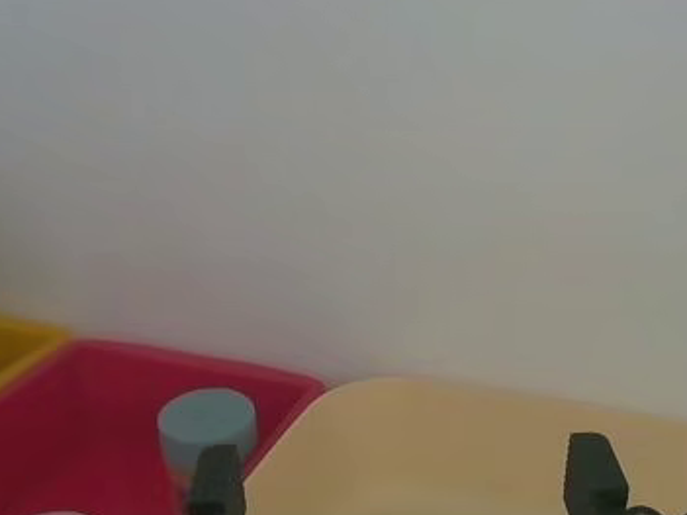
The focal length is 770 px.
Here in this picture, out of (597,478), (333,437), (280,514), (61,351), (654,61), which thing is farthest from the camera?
(61,351)

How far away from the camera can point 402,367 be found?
0.44 metres

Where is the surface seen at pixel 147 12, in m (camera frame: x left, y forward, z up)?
(0.104, 0.423, 0.129)

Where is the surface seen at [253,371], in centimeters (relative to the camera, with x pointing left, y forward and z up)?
(5.3, 45.9, -6.8)

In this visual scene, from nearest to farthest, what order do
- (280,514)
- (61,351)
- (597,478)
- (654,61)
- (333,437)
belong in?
(597,478)
(654,61)
(280,514)
(333,437)
(61,351)

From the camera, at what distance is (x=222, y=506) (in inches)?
6.10

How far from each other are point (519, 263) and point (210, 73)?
7.58 inches

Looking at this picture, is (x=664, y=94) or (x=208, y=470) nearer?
(x=208, y=470)

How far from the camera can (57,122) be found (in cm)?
47.0

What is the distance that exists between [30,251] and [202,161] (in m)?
0.15

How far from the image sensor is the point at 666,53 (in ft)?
1.06

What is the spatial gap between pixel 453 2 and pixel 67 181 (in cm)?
26.3

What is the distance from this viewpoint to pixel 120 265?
1.626ft

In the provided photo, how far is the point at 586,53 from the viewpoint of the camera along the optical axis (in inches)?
13.36

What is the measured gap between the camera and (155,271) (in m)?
0.49

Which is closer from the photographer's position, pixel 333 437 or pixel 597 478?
pixel 597 478

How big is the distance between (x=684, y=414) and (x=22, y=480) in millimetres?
373

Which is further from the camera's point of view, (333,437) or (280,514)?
(333,437)

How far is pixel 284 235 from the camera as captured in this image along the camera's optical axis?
0.44 m

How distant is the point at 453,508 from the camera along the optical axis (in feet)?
1.43

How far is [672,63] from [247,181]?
228mm

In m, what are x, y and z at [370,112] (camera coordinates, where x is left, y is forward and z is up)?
(-0.014, 0.395, 0.072)

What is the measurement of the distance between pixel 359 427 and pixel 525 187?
16.4 cm
